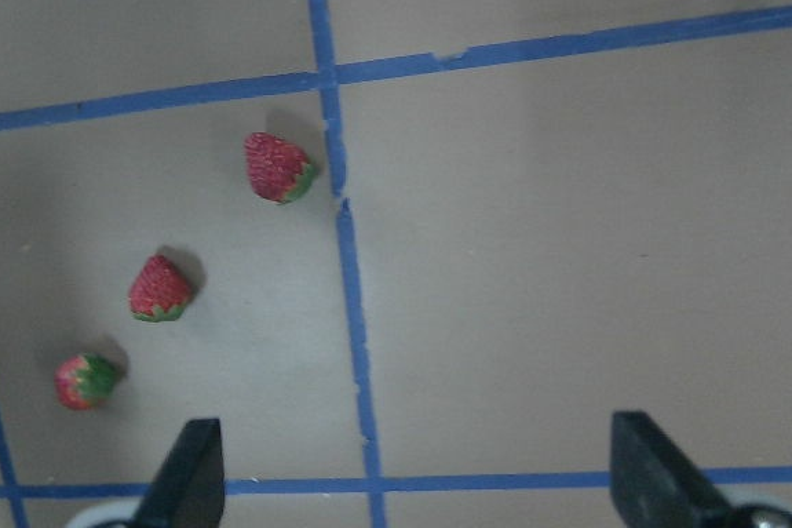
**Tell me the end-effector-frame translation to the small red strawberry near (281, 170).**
Left 5.4 centimeters; up 5.6 centimeters; forward 15.7 centimeters.

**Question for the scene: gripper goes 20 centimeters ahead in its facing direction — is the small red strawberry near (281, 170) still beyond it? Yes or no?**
No.

